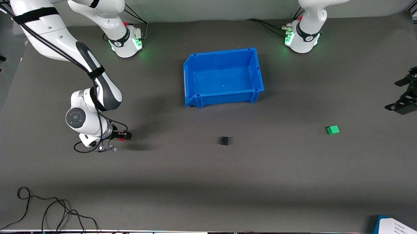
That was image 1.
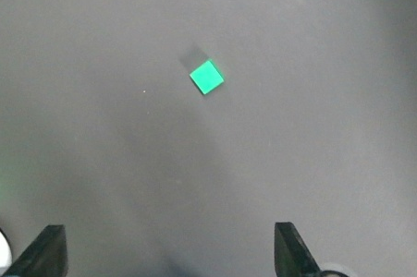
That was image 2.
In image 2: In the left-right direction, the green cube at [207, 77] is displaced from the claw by 0.030 m to the right.
